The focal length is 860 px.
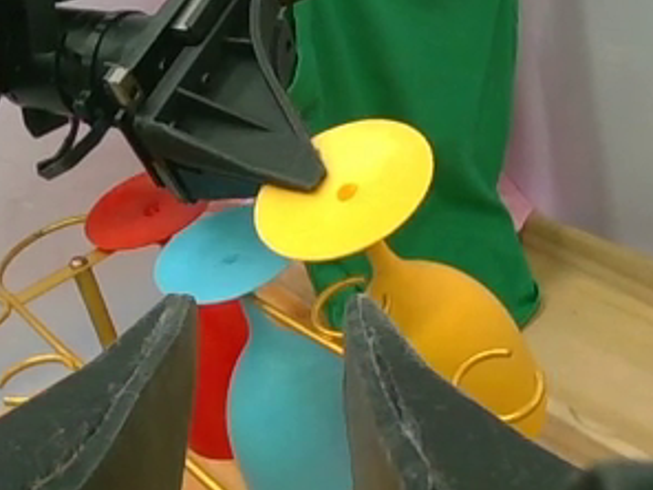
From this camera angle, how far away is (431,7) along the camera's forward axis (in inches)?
29.94

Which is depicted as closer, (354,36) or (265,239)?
(265,239)

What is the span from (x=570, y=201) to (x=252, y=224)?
644mm

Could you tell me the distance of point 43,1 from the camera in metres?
0.401

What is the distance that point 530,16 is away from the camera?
2.992ft

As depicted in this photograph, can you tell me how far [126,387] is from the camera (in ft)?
0.333

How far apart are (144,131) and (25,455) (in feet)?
0.969

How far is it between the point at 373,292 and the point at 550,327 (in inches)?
20.99

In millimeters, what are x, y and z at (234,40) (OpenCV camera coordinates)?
(-42, -93, 387)

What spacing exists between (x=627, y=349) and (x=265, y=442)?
482 mm

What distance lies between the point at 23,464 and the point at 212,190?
31.3 cm

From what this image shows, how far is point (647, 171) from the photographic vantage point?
0.878m

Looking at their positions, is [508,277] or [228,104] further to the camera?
[508,277]

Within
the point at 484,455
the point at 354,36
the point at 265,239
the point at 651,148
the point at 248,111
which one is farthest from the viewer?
the point at 651,148

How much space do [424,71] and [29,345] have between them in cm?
53.3

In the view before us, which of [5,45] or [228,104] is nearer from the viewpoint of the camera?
[228,104]

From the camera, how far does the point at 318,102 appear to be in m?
0.715

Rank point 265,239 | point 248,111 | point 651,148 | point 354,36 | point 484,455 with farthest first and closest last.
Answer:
point 651,148 → point 354,36 → point 248,111 → point 265,239 → point 484,455

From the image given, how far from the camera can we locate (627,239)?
937 millimetres

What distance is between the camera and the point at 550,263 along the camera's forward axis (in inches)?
36.79

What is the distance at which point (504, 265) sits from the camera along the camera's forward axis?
2.925 feet

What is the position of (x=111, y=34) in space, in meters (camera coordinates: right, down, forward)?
(-0.102, -0.100, 0.400)

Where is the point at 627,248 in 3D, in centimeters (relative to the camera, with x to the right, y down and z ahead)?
(30.5, 0.3, 87.9)
